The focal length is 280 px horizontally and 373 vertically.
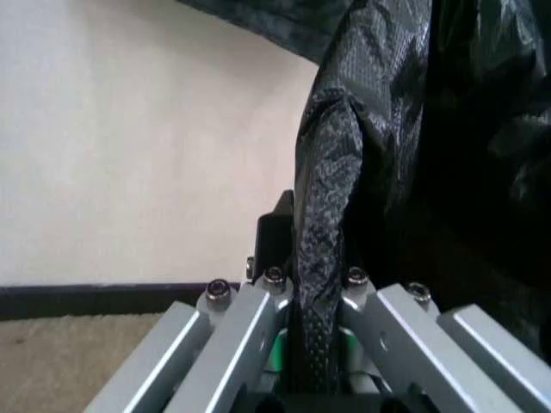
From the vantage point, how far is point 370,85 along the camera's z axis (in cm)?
9.9

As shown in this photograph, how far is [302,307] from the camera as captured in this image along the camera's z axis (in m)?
0.09

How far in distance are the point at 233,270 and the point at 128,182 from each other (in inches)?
9.06

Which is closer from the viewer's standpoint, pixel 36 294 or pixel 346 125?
pixel 346 125

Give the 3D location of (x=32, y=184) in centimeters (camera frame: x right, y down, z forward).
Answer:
(-31.8, -2.4, 36.4)

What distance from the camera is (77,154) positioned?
366mm

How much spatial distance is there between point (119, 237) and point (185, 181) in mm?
126

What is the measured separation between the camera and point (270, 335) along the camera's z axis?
8.4 cm

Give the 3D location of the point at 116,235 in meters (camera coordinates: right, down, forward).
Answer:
(-0.246, 0.032, 0.437)

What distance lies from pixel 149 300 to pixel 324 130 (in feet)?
1.64

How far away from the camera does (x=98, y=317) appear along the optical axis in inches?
18.92

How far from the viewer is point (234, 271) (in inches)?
21.74

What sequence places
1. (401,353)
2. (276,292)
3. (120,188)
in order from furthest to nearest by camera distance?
(120,188)
(276,292)
(401,353)

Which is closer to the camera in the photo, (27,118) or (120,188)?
(27,118)

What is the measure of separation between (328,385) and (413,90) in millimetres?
89

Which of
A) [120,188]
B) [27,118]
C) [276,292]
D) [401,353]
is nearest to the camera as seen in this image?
[401,353]

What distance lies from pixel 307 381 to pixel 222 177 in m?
0.39

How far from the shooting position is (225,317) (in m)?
0.07

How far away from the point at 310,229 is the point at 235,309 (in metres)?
0.03

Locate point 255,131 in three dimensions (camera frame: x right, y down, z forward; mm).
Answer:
(-28, -90, 433)

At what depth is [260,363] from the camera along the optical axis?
0.08m

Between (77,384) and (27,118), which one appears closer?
(27,118)

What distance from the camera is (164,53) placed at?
347 millimetres
